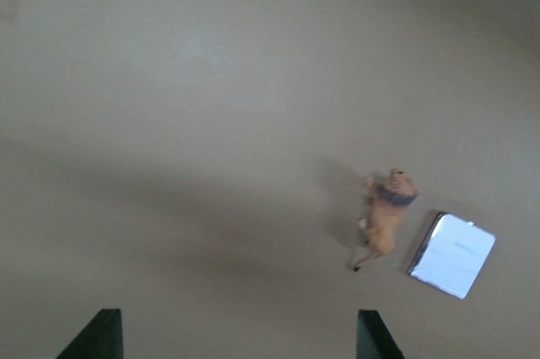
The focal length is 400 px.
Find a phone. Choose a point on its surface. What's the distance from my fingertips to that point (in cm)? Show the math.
Where the fingertips would meet: pixel (240, 318), depth ≈ 16.4 cm
Phone: pixel (453, 255), depth ≈ 46.7 cm
Forward = object depth − fingertip depth = 46.7 − 16.4 = 30.3 cm
Right of the fingertips ≈ 23.1 cm
Down from the fingertips ≈ 4.1 cm
Total distance = √(forward² + right² + down²) = √(30.3² + 23.1² + 4.1²) = 38.3 cm
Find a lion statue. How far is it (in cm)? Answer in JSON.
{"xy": [385, 215], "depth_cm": 41.6}
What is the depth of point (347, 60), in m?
0.437
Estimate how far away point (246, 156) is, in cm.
43.7
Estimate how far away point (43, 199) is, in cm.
41.5
